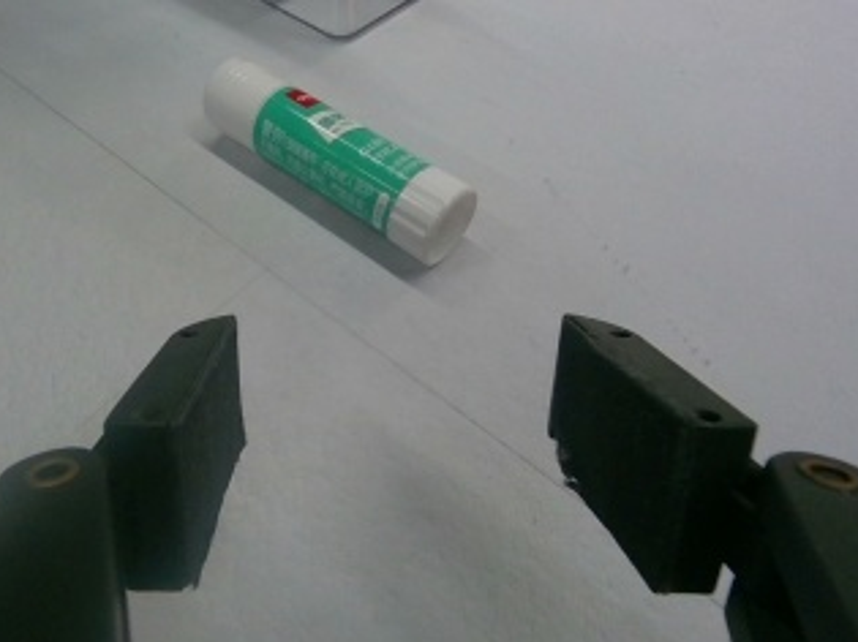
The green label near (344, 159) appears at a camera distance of 17 cm.
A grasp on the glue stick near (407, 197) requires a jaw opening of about 2 cm.
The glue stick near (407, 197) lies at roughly 16 cm from the camera.
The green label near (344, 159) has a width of 2 cm.
